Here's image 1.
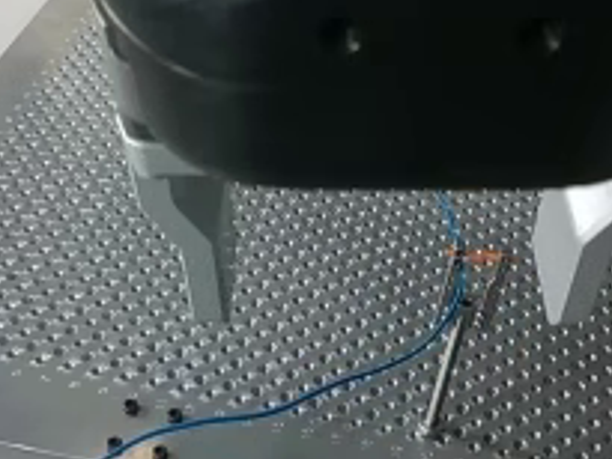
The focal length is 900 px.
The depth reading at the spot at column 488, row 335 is 66.9 cm.
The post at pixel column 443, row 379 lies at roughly 56.7 cm from the camera.
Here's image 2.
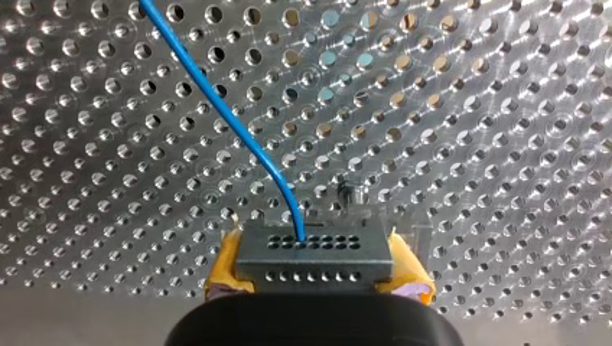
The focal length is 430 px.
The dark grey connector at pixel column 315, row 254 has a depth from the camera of 11.6 cm.
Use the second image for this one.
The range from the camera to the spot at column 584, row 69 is 22.9 cm.
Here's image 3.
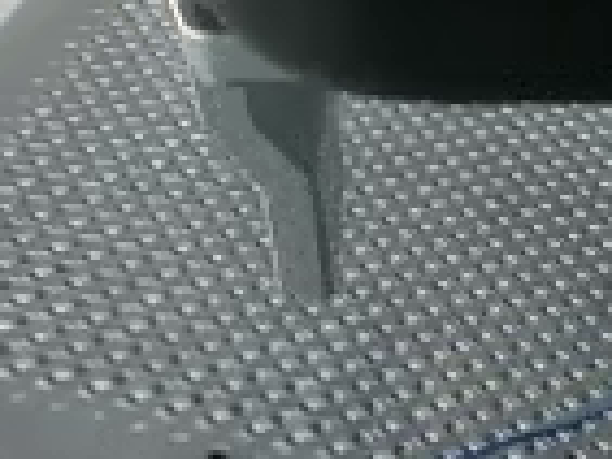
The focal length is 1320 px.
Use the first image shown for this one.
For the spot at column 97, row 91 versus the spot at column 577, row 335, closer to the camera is the spot at column 577, row 335.
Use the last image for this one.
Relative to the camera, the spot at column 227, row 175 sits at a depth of 76.5 cm.
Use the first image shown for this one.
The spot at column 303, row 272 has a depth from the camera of 70.3 cm.
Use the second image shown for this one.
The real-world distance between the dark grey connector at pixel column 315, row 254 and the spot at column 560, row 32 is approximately 19.1 cm.
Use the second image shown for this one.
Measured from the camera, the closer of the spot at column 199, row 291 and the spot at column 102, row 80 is the spot at column 102, row 80.
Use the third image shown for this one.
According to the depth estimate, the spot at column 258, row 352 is 66.5 cm from the camera.
